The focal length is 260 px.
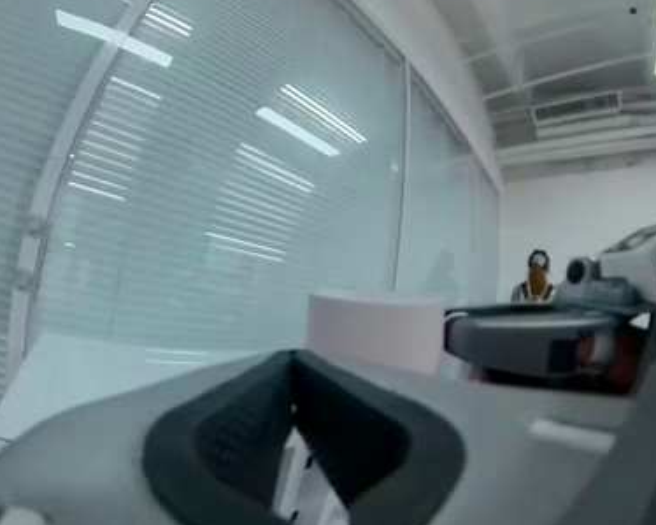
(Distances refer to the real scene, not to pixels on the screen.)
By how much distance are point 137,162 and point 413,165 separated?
1.294m

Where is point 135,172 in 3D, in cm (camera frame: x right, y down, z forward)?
(-41.5, -18.9, 45.7)

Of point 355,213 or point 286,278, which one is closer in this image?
point 286,278

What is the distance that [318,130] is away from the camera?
85.3 centimetres

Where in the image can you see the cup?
[374,323]

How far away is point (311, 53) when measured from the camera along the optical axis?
81.1cm

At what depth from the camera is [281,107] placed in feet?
2.406

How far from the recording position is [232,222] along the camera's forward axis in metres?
0.649

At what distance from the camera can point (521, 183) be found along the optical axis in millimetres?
3136

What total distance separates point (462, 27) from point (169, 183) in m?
3.285

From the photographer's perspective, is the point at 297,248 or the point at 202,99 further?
the point at 297,248

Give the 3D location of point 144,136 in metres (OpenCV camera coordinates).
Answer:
(-0.406, -0.279, 0.458)

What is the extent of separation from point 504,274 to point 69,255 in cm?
374.3

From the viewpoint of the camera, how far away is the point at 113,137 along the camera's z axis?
0.408 m

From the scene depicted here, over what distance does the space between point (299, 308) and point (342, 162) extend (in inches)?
21.70

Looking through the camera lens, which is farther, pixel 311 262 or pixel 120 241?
pixel 311 262

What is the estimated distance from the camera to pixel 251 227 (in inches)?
27.28

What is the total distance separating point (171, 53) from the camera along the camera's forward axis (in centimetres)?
46.3
